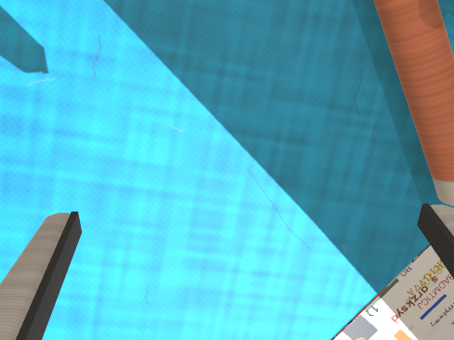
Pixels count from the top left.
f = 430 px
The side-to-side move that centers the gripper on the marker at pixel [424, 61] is 6 centimeters right.
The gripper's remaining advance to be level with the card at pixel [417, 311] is 4 centimeters.
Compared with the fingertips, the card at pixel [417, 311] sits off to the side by 7 centimeters right.
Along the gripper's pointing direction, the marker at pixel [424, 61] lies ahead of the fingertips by 4 centimeters.
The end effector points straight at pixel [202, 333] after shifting 1 centimeter left and 8 centimeters down.
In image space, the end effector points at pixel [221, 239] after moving down.
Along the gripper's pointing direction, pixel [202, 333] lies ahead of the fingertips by 3 centimeters.
